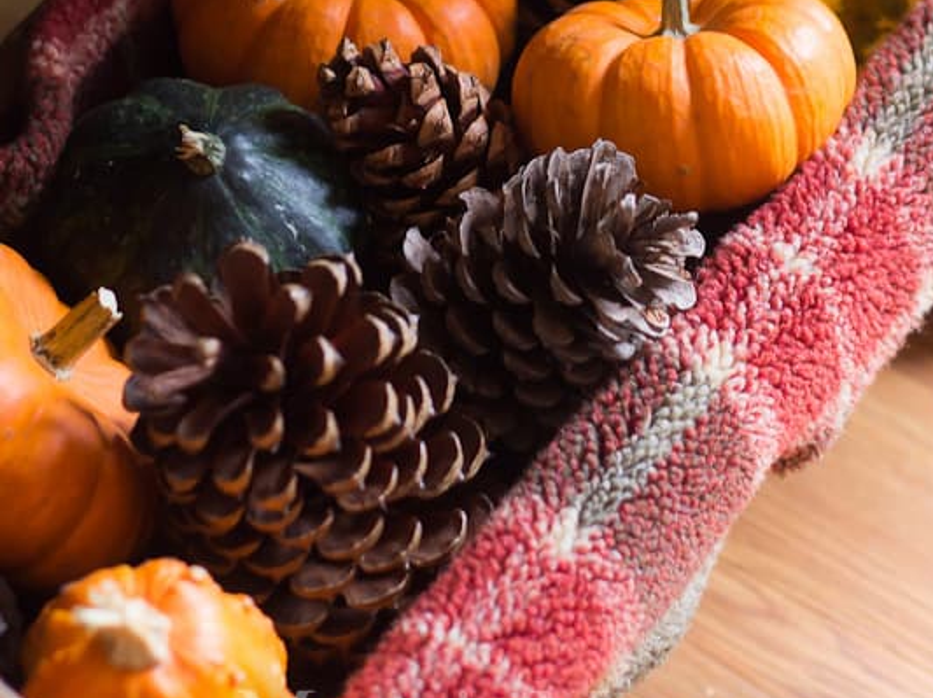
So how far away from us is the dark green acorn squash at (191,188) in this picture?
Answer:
29.8 inches
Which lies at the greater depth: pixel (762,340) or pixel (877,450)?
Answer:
pixel (877,450)
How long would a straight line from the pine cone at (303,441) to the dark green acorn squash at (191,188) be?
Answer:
3.7 inches
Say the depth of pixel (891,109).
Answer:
30.8 inches
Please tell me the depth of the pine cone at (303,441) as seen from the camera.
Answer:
27.1 inches
